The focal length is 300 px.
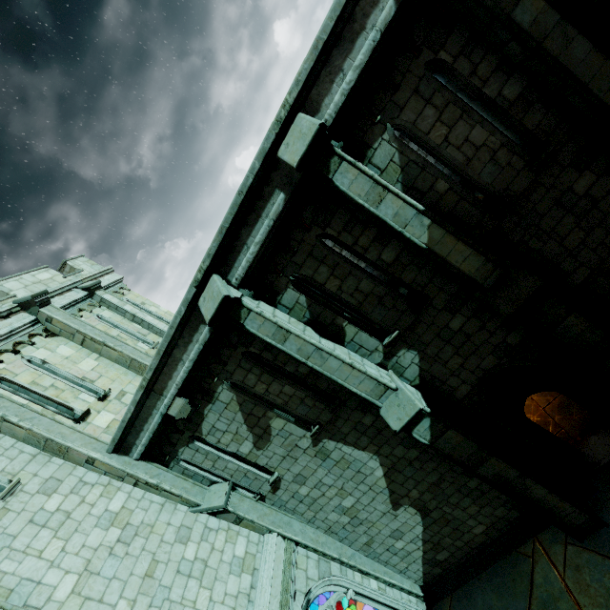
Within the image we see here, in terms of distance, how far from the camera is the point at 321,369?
6508mm

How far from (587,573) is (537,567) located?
3.60ft

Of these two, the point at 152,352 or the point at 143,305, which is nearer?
the point at 152,352

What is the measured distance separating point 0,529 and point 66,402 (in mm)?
3280

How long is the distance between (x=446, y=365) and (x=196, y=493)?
284 inches

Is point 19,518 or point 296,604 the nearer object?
point 19,518

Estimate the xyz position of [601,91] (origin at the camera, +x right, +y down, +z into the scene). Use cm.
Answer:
(443, -320, 455)

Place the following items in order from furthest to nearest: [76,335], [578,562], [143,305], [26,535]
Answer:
[143,305], [76,335], [578,562], [26,535]

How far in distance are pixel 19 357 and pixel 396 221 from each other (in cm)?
1121

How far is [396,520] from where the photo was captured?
850cm

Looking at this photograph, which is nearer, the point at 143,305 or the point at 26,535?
the point at 26,535

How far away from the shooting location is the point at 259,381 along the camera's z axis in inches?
285

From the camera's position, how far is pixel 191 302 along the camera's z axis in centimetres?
620

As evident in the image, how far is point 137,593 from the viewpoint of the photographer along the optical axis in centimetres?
625

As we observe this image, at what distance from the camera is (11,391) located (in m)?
8.22

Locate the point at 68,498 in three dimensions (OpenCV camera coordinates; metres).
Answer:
(-5.43, 4.45, 7.00)

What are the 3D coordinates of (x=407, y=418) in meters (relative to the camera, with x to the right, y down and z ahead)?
(2.14, 2.38, 6.37)

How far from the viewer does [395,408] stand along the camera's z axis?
259 inches

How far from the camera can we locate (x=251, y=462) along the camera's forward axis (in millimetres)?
8195

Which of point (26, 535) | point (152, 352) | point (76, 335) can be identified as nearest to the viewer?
point (26, 535)

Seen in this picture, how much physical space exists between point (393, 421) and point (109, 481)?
23.6 ft

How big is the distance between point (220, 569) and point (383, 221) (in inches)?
341

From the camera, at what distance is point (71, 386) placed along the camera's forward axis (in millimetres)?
9250
